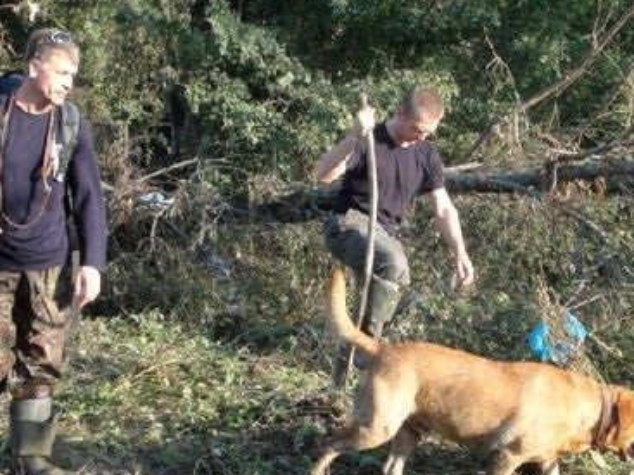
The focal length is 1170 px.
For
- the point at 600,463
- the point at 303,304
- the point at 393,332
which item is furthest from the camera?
the point at 303,304

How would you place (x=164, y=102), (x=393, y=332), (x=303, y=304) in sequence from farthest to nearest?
1. (x=164, y=102)
2. (x=303, y=304)
3. (x=393, y=332)

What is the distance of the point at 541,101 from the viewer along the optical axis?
439 inches

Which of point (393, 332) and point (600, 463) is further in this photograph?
point (393, 332)

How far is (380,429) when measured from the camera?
17.0 feet

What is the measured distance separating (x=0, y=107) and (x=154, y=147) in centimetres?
744

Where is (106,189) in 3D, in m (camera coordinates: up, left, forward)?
(0.43, 1.88, 10.34)

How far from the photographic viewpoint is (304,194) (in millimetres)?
9339

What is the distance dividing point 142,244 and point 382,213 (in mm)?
4010

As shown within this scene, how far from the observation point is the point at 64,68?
4.67 metres

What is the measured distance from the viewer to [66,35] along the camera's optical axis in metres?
4.78

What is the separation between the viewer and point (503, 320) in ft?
24.8

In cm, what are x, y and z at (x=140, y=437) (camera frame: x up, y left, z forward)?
(-103, 90, 593)

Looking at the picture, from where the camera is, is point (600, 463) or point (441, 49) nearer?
point (600, 463)

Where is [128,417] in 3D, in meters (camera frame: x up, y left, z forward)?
(-0.98, 1.02, 6.30)

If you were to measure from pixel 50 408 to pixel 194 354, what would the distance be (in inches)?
101

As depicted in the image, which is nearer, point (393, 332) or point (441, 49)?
point (393, 332)

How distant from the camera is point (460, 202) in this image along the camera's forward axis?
28.4 feet

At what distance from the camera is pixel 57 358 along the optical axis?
515cm

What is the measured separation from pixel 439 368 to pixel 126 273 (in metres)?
5.01

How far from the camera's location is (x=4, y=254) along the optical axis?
4.91m

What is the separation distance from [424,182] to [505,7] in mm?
8566

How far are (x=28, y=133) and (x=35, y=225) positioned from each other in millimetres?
398
